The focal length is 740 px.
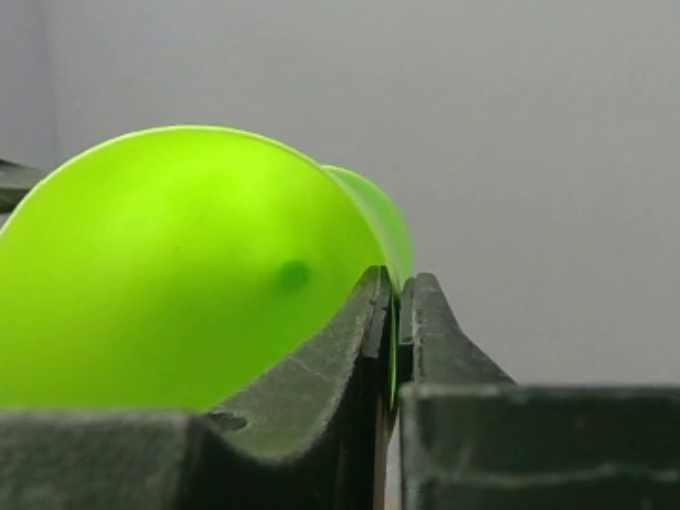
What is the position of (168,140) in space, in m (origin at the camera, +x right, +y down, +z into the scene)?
(-0.035, -0.024, 0.158)

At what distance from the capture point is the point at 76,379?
0.152m

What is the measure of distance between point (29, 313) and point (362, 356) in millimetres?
79

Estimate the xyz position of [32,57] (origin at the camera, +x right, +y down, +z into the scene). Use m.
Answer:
(-0.312, -0.203, 0.782)

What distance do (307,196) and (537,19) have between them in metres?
0.452

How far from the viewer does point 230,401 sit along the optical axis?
0.286 feet

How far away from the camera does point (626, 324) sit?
1.919 ft

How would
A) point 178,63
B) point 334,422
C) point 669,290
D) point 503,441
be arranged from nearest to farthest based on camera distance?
1. point 503,441
2. point 334,422
3. point 669,290
4. point 178,63

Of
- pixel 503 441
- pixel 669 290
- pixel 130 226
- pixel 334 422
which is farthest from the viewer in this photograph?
pixel 669 290

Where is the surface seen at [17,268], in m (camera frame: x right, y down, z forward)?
(-0.061, 0.002, 0.149)

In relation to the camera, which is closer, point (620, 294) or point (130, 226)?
point (130, 226)

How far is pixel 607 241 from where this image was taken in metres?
0.573

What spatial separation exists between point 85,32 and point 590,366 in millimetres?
584

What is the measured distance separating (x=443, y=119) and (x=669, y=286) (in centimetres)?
22.7

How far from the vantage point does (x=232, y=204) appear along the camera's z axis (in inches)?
6.28

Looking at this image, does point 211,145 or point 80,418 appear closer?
point 80,418

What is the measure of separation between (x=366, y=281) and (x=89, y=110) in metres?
0.719

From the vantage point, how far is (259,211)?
0.160m

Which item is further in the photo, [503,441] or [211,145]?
[211,145]

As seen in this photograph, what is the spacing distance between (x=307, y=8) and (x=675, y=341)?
41.7 cm

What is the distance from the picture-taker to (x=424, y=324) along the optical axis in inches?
4.34

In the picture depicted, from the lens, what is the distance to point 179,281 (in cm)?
15.7

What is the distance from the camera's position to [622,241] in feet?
1.860
